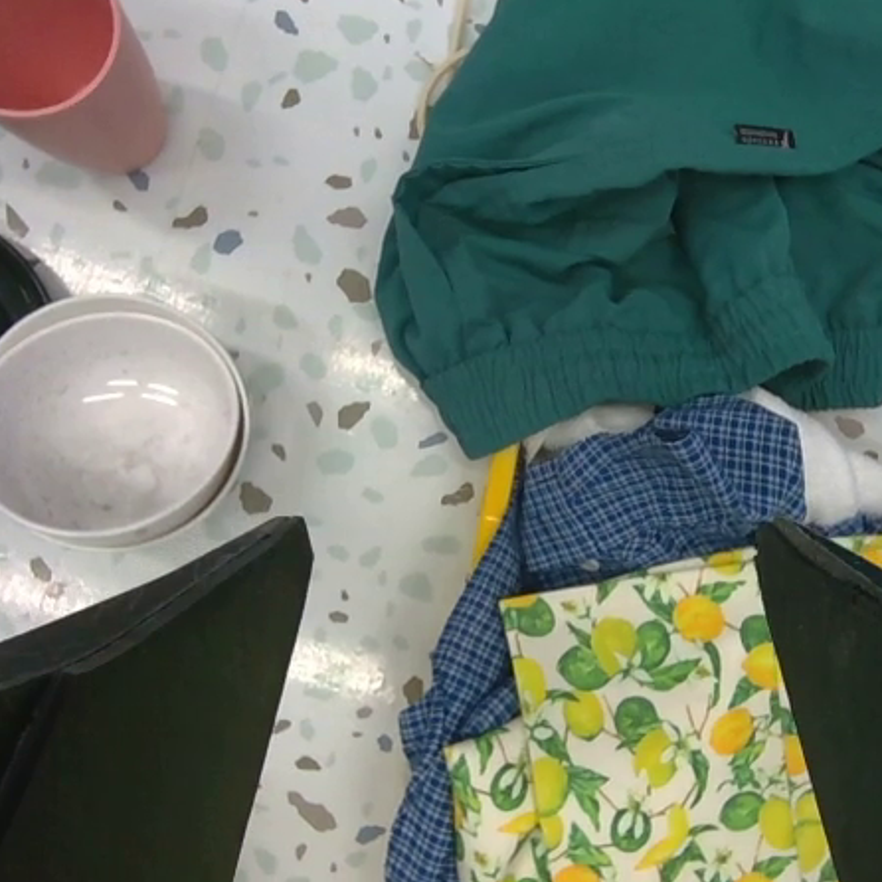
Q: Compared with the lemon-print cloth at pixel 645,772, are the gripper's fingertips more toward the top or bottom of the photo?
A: The gripper's fingertips are closer to the top edge than the lemon-print cloth at pixel 645,772.
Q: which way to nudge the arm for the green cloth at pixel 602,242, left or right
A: Right!
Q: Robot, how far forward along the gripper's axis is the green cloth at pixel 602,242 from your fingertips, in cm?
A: Approx. 24.1 centimetres.
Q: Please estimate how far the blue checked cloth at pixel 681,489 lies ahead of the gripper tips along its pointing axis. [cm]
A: About 12.2 centimetres along the axis.
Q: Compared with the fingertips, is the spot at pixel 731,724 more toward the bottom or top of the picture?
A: The spot at pixel 731,724 is nearer the bottom of the picture than the fingertips.
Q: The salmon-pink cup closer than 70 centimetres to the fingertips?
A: yes
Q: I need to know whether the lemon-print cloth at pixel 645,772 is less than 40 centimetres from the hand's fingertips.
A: yes
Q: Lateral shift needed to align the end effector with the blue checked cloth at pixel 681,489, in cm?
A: About 6.6 centimetres right, I think.
